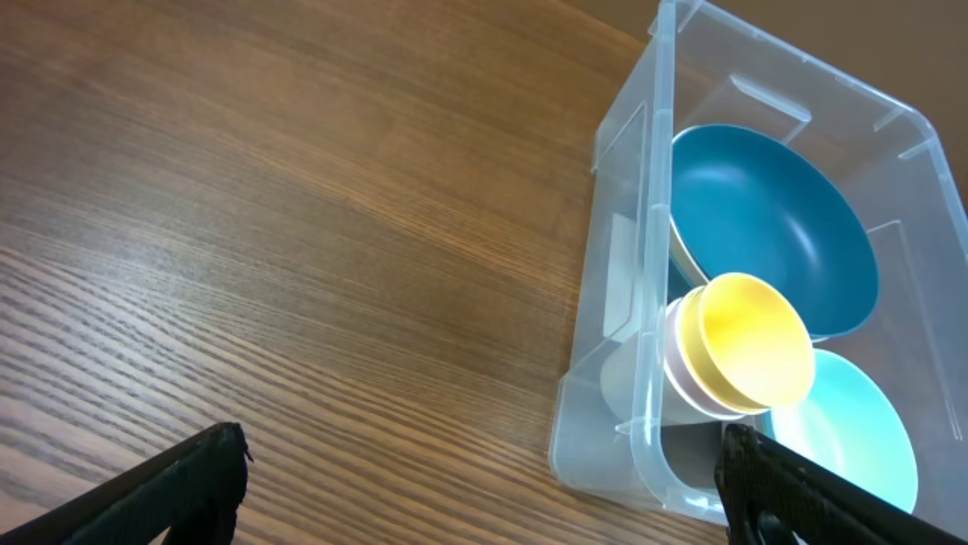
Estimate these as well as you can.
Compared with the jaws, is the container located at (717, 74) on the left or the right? That's right.
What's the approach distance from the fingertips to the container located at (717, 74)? Approximately 39.5 centimetres.
